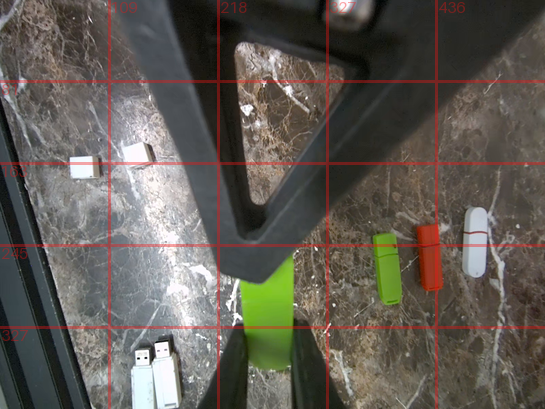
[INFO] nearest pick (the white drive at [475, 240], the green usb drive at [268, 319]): The green usb drive.
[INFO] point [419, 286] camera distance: 8.5 in.
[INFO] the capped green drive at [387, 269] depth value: 8.0 in.
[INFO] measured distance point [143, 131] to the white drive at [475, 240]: 12.0 in.
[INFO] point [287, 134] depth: 7.9 in.
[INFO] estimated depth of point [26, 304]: 7.4 in.
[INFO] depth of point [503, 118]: 8.5 in.
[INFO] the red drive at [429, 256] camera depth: 8.1 in.
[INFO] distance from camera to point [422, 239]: 8.1 in.
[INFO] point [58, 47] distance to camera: 7.2 in.
